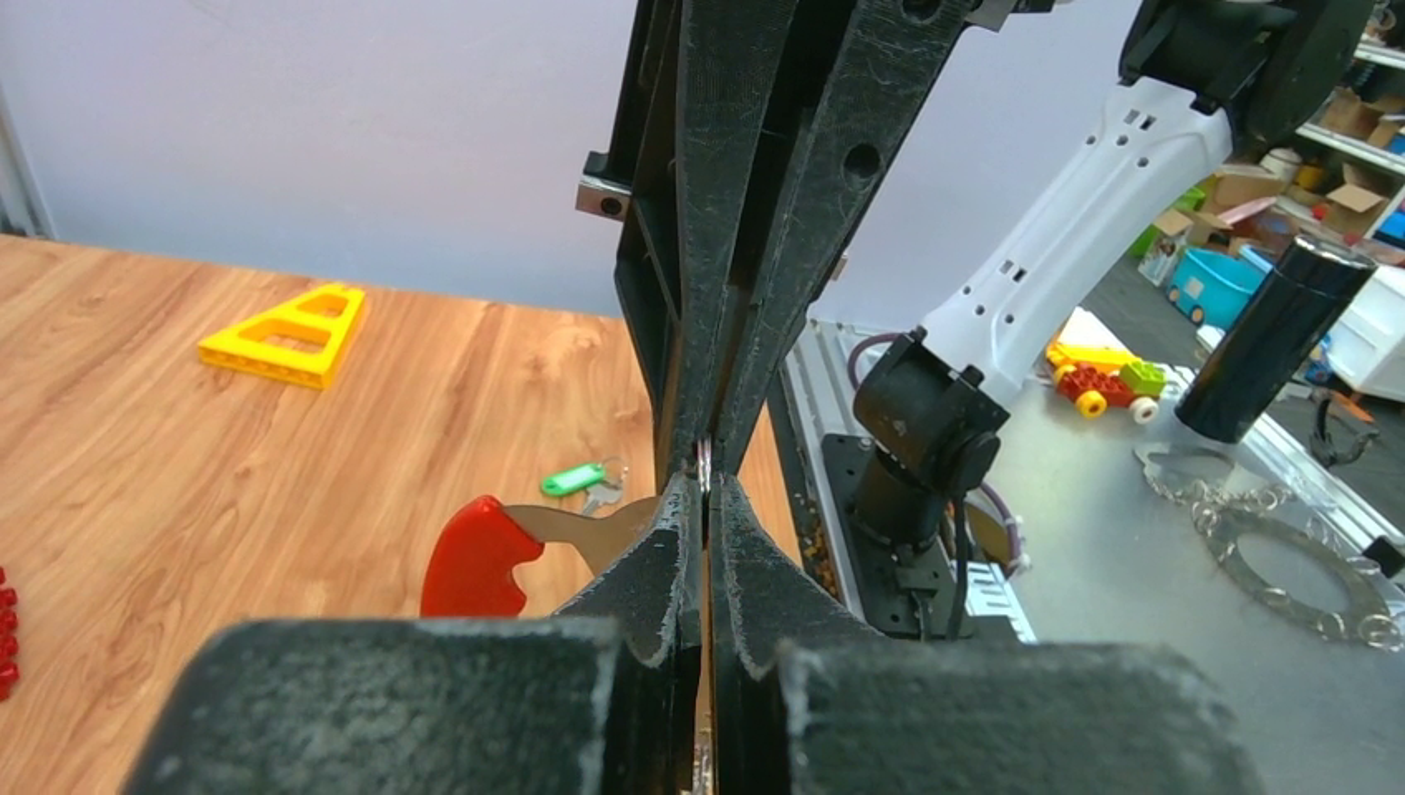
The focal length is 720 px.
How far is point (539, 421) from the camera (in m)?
0.558
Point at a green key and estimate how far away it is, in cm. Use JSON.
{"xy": [577, 479], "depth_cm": 50.6}
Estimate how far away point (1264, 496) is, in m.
0.678
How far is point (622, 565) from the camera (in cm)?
9.5
